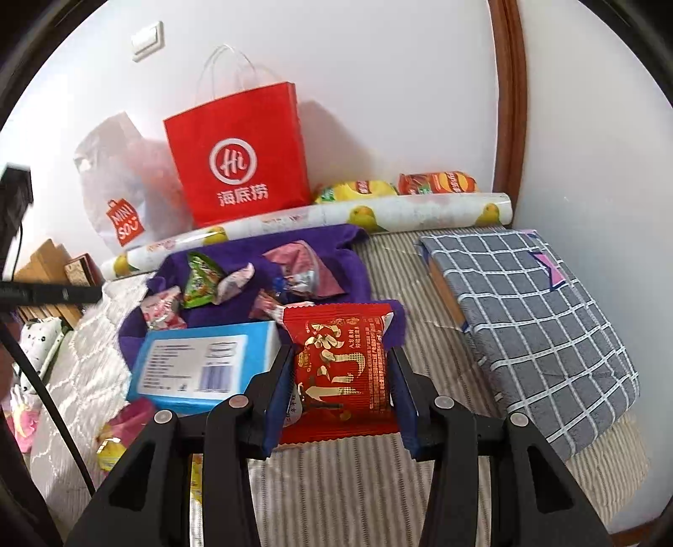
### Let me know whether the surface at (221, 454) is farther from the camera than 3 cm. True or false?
True.

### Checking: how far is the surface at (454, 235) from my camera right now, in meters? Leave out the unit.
0.359

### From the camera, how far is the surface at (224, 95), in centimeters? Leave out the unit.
38.8

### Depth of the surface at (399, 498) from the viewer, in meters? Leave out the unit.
0.149

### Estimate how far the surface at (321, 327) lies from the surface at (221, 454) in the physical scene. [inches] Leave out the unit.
2.8

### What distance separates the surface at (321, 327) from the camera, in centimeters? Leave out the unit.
11.5

